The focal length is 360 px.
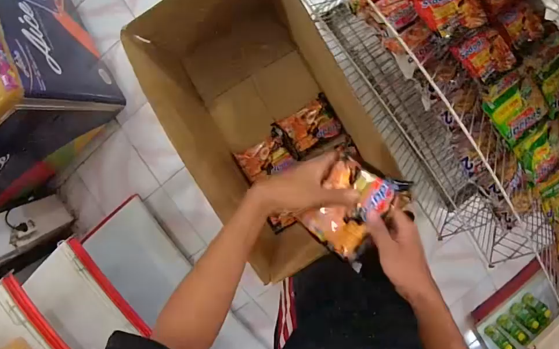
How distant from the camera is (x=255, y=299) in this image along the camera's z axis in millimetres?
1373

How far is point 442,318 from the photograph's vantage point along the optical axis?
15.05 inches

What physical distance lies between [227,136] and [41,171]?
0.736 metres

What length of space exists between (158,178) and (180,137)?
846mm

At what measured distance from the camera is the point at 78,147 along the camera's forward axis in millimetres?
1167

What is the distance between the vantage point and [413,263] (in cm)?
42.4

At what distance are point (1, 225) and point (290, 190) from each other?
109.4cm

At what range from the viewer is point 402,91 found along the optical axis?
1.246m

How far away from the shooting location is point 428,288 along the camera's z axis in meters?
0.409

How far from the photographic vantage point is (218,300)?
40.9 centimetres

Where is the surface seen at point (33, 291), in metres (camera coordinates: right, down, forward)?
(-0.718, 0.330, 0.808)

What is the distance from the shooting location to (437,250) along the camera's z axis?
147.2 centimetres

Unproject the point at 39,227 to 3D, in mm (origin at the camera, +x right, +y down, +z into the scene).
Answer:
(-908, 195, 1113)

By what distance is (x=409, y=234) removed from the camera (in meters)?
0.440

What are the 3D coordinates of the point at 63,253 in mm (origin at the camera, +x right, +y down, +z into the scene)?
(-598, 213, 832)
